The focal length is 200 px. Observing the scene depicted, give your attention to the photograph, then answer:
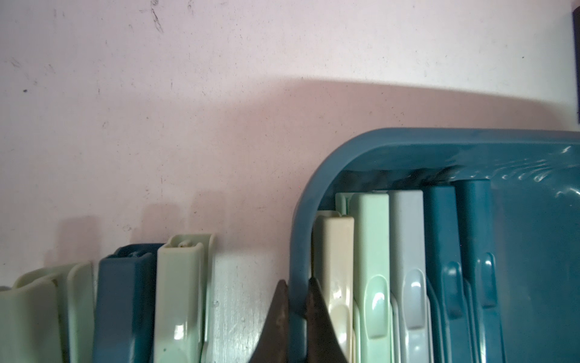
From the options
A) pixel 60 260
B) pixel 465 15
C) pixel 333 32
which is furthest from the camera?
pixel 465 15

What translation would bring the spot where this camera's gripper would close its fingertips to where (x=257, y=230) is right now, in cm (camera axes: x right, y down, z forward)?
(-2.4, -1.6, 5.1)

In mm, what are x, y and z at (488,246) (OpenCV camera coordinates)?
(137, 44, 140)

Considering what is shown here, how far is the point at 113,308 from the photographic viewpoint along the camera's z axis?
100 mm

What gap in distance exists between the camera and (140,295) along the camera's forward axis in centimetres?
10.6

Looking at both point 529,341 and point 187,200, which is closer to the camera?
point 187,200

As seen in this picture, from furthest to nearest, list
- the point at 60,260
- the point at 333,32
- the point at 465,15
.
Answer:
the point at 465,15 → the point at 333,32 → the point at 60,260

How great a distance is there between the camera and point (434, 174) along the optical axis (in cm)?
15.1

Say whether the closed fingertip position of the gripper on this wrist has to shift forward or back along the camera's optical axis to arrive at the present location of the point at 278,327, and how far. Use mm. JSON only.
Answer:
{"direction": "back", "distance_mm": 28}

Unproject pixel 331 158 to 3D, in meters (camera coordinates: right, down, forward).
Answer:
(0.018, -0.008, 0.090)

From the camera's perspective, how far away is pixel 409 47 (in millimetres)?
180

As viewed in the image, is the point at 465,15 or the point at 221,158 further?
the point at 465,15

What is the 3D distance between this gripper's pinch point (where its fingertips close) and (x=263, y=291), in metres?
0.059

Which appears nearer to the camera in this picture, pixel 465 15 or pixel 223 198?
pixel 223 198

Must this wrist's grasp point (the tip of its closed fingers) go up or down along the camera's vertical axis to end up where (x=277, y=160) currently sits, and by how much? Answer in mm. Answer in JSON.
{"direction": "up", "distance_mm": 63}

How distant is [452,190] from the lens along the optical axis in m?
0.140

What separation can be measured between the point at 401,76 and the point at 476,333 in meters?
0.187

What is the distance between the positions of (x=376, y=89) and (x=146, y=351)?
0.740ft

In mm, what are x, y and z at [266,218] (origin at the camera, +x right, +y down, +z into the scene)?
(-17, 27, 147)

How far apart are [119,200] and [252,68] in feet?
0.401

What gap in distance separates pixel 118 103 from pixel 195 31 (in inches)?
2.78

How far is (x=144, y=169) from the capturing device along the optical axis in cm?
13.3

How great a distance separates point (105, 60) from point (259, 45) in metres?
0.102

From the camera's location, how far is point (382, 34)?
0.176 m

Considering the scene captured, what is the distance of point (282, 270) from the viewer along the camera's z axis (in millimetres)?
149

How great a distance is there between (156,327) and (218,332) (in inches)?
1.94

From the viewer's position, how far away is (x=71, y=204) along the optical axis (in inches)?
4.86
